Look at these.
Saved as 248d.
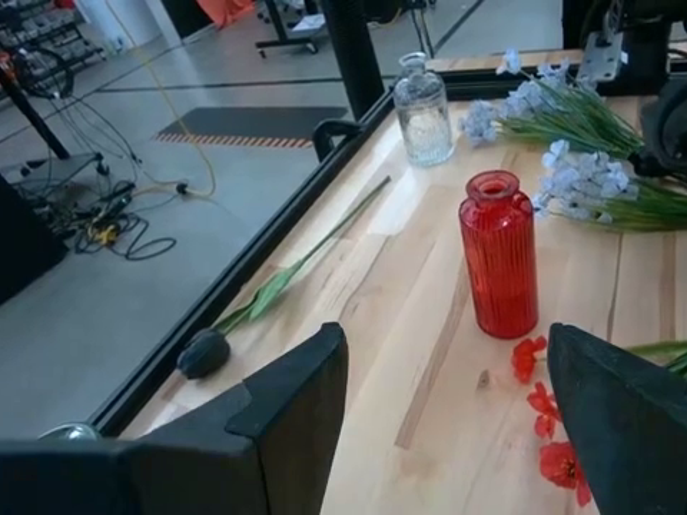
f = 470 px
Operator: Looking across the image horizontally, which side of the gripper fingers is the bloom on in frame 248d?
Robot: right
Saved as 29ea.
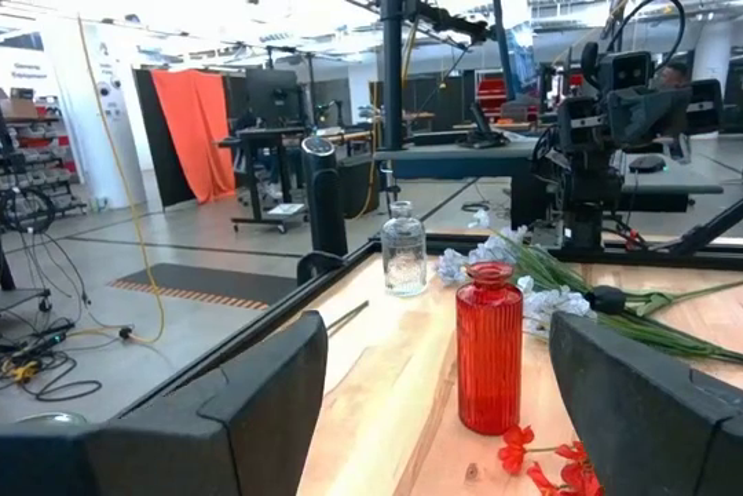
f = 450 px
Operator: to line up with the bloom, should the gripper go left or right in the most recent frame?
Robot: right
